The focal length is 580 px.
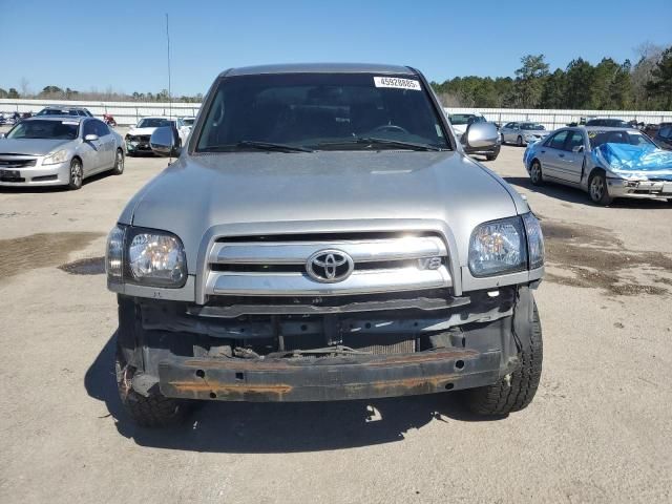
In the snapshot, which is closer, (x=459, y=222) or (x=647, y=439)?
(x=459, y=222)

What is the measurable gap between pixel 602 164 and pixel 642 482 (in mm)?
9783

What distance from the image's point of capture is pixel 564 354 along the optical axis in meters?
4.27

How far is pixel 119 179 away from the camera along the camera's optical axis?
611 inches

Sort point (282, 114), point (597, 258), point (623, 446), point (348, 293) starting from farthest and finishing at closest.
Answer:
point (597, 258), point (282, 114), point (623, 446), point (348, 293)

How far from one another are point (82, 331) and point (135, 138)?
19.0m

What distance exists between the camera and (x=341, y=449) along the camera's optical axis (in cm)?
307

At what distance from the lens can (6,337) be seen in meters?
4.62

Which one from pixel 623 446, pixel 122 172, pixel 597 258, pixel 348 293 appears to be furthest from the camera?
pixel 122 172

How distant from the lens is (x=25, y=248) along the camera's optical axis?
7766mm

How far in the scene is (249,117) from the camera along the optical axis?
393 cm

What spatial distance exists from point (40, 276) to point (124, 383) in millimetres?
4051

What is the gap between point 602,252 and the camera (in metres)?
7.69

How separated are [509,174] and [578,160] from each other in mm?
5068

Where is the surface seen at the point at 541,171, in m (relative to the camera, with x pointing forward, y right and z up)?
(14.02, 4.95, 1.94)

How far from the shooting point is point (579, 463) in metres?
2.92

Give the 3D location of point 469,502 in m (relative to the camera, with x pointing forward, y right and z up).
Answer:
(2.64, 0.61, -1.14)

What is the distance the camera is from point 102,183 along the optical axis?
14.6 m

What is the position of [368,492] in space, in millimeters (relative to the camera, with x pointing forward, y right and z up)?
(2713, 150, -1126)

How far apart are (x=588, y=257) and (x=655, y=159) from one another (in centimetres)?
493

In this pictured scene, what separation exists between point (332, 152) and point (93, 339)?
2499mm

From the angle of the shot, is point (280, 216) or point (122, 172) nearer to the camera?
point (280, 216)

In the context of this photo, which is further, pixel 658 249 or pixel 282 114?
pixel 658 249
